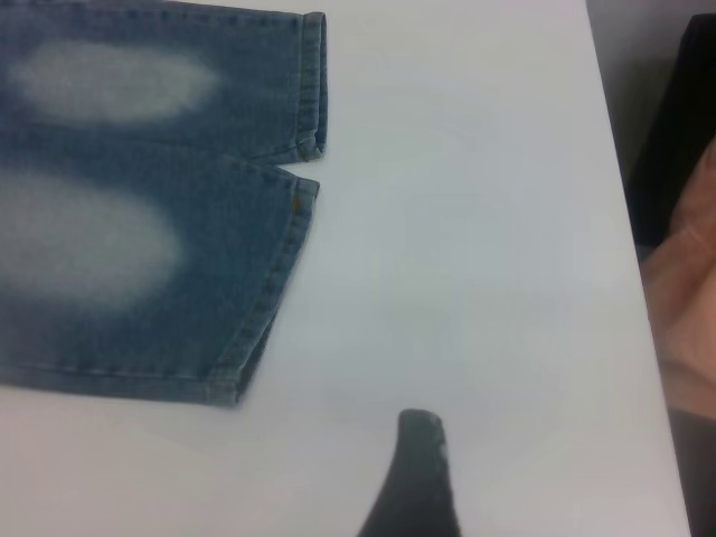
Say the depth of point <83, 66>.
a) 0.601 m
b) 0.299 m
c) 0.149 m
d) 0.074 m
a

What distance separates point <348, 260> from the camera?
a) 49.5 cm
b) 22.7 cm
a

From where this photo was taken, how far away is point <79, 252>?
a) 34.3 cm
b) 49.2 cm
b

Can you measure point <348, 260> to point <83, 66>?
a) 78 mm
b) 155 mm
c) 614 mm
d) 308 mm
d

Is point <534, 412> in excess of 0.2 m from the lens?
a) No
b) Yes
b

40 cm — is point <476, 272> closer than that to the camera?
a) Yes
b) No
b

